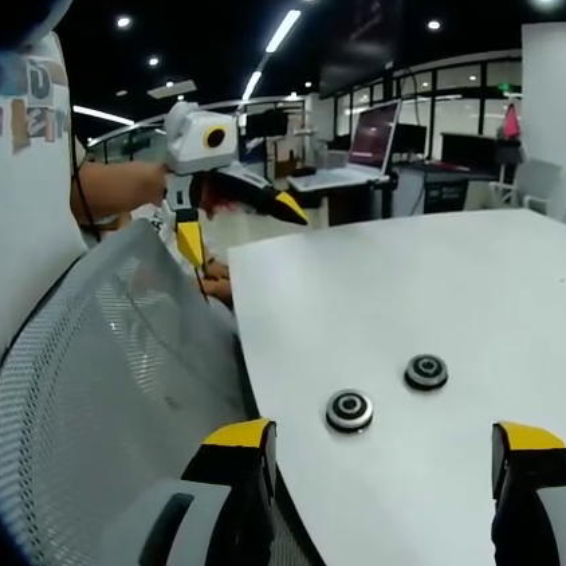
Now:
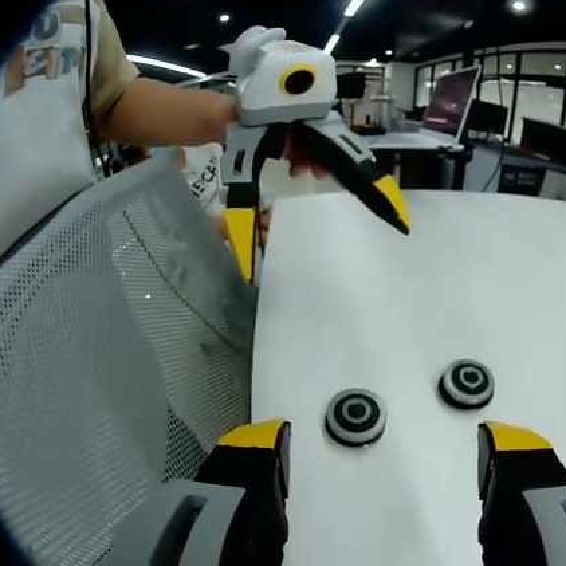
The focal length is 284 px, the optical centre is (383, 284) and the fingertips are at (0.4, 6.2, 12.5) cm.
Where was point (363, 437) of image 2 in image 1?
[357, 423]
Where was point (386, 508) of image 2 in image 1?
[379, 485]
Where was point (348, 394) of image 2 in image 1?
[341, 394]
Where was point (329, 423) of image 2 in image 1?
[329, 416]
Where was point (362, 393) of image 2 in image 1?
[352, 392]
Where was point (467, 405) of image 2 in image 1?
[429, 386]
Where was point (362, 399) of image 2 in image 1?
[352, 395]
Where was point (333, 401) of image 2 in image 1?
[330, 400]
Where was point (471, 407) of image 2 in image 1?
[432, 387]
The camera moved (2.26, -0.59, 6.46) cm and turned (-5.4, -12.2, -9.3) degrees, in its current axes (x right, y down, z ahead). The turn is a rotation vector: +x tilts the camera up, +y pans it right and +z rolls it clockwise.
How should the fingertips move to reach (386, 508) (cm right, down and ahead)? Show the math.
Same point in image 1: (379, 485)
Lens distortion: too large to triangulate
Depth by eye ≈ 13.8 cm
Right of the camera ≈ 0.2 cm
Down from the camera ≈ 14.1 cm
Offset = (right, down, depth) − fingertips = (0.2, 14.1, 13.8) − (0.4, 6.2, 12.5) = (-0.2, 7.9, 1.3) cm
Would the fingertips close on that exact spot? no
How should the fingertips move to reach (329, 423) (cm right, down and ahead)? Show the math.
Same point in image 1: (329, 416)
Lens distortion: large, but it has little effect on this depth
Without the rotation = (329, 416) rotated by (5.4, 12.2, 9.3) degrees = (374, 377)
Shift in y = 377 − 423 = -46 px
Pixels from centre = 377 − 284 = 93 px
Depth = (focal length × move down − pixels from centre × move ahead) / shift = (284 × (-0.59) − 93 × 6.46) / (-46) = (-167.56 − 600.78) / (-46) = -768.34 / (-46) = 16.7 cm
Right of the camera ≈ -3.6 cm
Down from the camera ≈ 9.0 cm
Offset = (right, down, depth) − fingertips = (-3.6, 9.0, 16.7) − (0.4, 6.2, 12.5) = (-4.0, 2.8, 4.2) cm
Would the fingertips close on that exact spot? no
